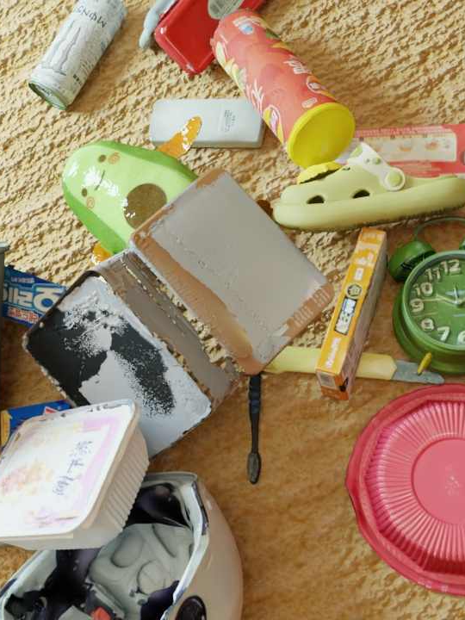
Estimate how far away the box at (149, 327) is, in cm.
75.5
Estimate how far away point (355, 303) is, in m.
0.74
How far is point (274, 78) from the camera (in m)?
0.80
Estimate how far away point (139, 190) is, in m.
0.81
